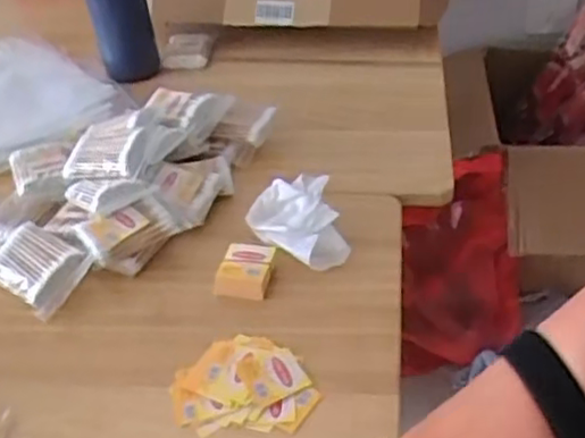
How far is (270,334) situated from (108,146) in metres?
0.249

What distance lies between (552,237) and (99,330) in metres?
0.715

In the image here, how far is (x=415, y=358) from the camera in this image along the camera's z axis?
1.158m

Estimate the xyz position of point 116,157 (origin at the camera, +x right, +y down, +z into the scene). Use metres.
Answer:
(-0.160, -0.056, 0.673)

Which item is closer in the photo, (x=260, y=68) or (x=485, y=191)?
(x=260, y=68)

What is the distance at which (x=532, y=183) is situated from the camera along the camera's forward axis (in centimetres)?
105.2

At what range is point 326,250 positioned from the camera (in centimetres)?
61.9

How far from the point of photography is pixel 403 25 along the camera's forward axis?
0.939 metres

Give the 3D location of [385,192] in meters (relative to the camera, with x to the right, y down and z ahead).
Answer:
(0.089, -0.025, 0.699)

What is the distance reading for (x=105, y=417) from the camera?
51.9 centimetres

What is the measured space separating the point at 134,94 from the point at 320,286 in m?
0.400

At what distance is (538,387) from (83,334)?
0.375 metres

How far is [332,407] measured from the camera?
0.509 meters

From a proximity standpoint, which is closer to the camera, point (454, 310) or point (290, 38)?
point (290, 38)

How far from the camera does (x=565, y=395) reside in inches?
12.85

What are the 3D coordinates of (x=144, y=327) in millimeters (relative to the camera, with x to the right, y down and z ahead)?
(-117, 86, 584)

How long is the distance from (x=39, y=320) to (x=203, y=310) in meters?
0.133

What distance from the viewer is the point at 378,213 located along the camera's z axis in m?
0.677

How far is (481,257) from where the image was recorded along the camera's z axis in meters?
1.167

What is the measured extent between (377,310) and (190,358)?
0.148 metres

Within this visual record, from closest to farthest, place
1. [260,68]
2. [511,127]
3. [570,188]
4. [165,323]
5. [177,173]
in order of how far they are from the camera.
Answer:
1. [165,323]
2. [177,173]
3. [260,68]
4. [570,188]
5. [511,127]

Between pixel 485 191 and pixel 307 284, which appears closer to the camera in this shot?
pixel 307 284

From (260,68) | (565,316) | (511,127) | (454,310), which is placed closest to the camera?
(565,316)
